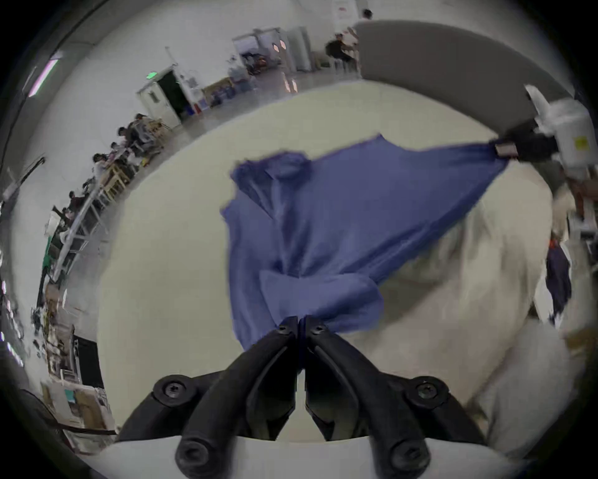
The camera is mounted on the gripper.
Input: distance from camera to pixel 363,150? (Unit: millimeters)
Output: I'd estimate 403 millimeters.
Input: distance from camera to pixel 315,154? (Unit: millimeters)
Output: I'd estimate 449 millimeters.
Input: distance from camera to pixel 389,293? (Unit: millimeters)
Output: I'd estimate 237 millimeters.
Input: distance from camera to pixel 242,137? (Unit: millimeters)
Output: I'd estimate 641 millimeters.
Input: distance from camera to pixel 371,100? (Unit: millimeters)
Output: I'd estimate 622 millimeters.
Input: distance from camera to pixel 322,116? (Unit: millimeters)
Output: I'd estimate 591 millimeters.
